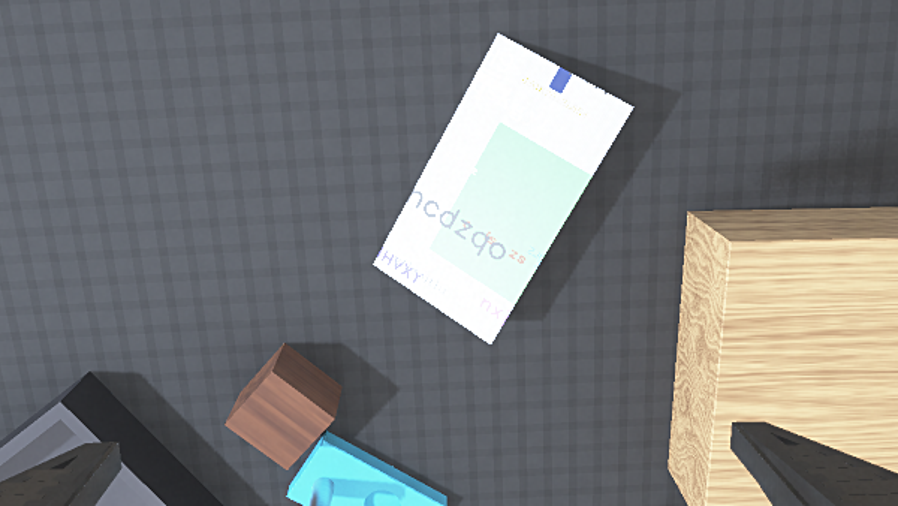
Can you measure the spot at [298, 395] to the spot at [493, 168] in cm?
11.4
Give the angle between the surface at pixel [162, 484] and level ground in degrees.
90
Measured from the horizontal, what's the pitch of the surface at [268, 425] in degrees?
0
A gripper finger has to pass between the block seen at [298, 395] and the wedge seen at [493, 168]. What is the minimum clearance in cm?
5.0
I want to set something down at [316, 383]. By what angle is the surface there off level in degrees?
90
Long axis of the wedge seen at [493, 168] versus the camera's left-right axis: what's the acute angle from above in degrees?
61
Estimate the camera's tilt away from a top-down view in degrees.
17
